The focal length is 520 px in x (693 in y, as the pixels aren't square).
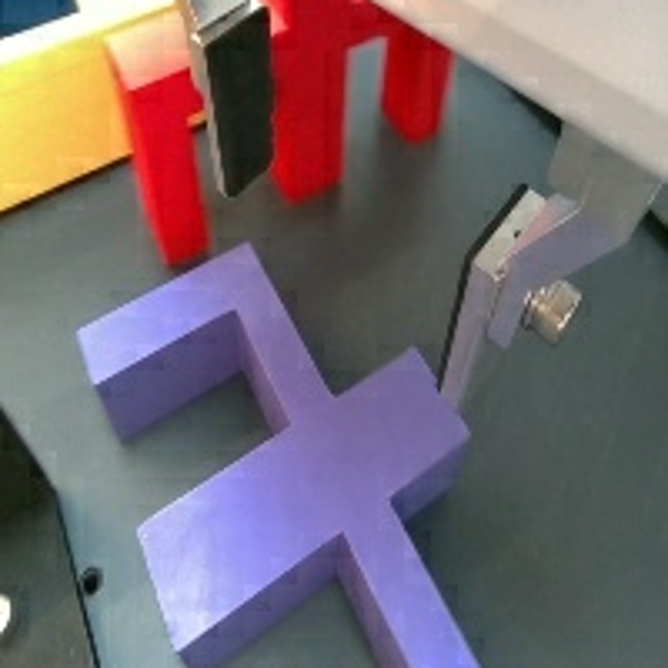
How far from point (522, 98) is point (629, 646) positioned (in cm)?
22.6

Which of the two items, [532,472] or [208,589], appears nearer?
[208,589]

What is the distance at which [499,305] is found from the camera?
11.5 centimetres

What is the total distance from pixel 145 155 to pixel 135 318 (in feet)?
0.163

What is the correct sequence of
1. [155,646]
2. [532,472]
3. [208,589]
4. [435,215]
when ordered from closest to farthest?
[208,589] < [155,646] < [532,472] < [435,215]

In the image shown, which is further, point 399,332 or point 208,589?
point 399,332

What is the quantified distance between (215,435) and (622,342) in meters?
0.173

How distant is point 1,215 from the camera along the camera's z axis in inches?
9.63

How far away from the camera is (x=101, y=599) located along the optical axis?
165mm

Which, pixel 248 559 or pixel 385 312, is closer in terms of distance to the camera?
pixel 248 559

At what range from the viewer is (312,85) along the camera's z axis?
22.5 centimetres

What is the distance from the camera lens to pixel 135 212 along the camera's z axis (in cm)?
25.0

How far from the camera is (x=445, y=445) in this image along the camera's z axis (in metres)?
0.165

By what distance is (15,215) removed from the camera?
0.245 m

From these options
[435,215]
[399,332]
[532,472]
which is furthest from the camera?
[435,215]

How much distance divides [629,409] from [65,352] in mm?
230

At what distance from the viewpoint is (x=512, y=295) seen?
0.369 ft

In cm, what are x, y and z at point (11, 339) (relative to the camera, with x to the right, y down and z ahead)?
(-13.5, 0.2, 21.2)

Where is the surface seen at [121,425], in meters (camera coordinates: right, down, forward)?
(-0.078, 0.025, 0.187)

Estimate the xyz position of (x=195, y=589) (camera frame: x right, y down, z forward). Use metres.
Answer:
(-0.038, 0.053, 0.139)

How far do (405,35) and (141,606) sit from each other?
22.1 centimetres

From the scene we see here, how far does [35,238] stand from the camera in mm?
239

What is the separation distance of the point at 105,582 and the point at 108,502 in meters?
0.022
